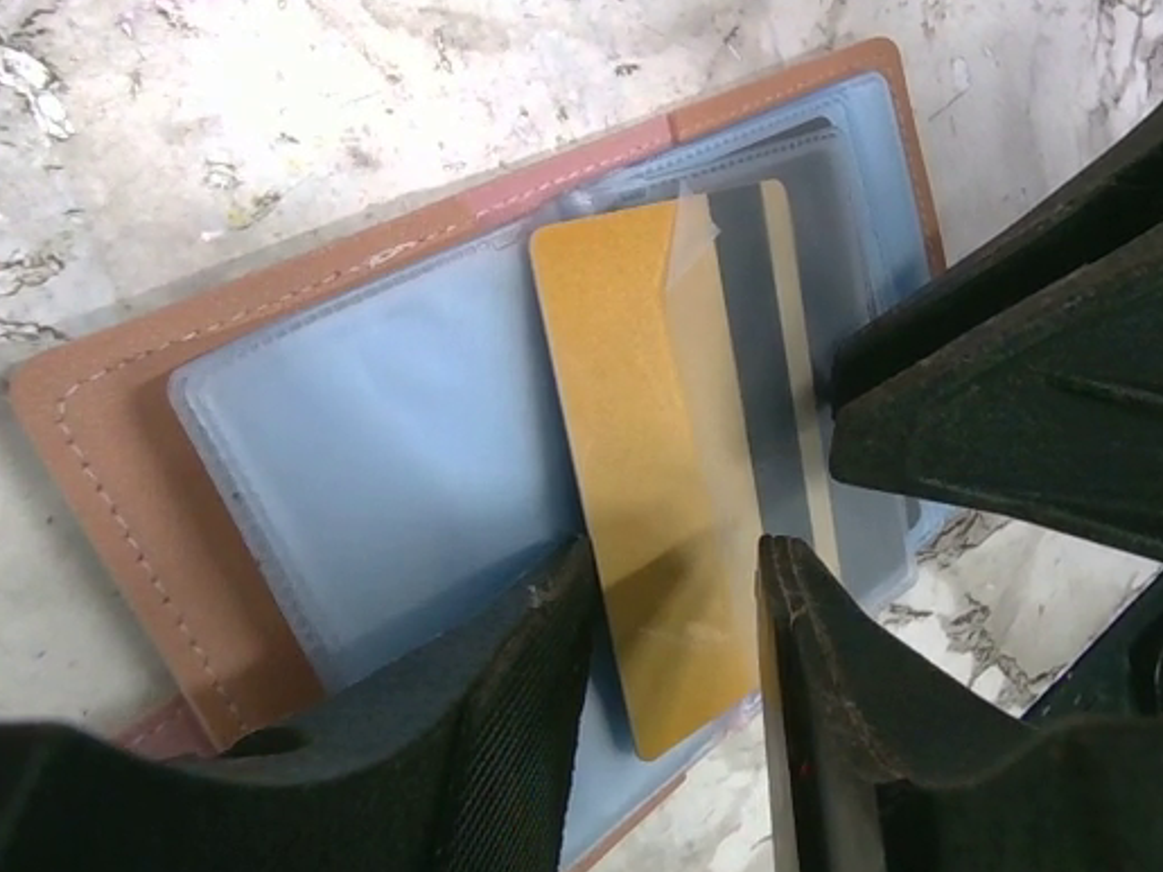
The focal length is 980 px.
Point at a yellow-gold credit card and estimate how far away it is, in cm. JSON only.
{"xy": [658, 423], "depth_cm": 15.2}
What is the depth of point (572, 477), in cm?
14.7
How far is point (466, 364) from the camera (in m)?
0.133
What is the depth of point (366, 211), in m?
0.129
